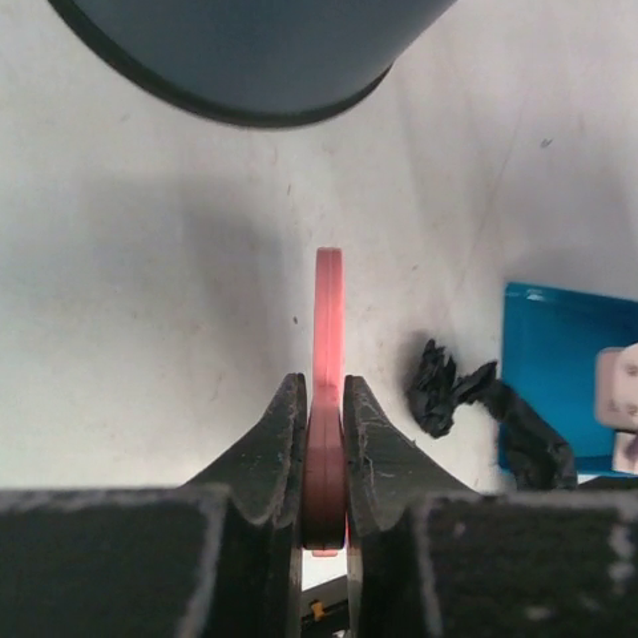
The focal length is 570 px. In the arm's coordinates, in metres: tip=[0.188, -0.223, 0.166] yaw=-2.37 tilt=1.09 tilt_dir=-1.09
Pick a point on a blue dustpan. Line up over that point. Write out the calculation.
Blue dustpan: pixel (564, 324)
Going straight down, the gripper lands at: (185, 395)
Offset right in the picture ≈ 0.274 m
Offset up in the picture ≈ 0.050 m
Picture right, in the arm's axes = (cos(yaw), sin(yaw)) = (cos(-2.37), sin(-2.37)) = (-0.717, -0.697)
Picture up, in the arm's axes = (-sin(yaw), cos(yaw)) = (0.697, -0.717)
Move = offset right * picture right + offset up * picture up = 0.274 * (-0.717, -0.697) + 0.050 * (0.697, -0.717) = (-0.162, -0.227) m
Target = tip + move = (0.188, -0.223) + (-0.162, -0.227) = (0.026, -0.450) m
Length of the move = sqrt((-0.162)^2 + (-0.227)^2) = 0.279 m
Lined up already (within 0.02 m)? 0.279 >= 0.02, so no
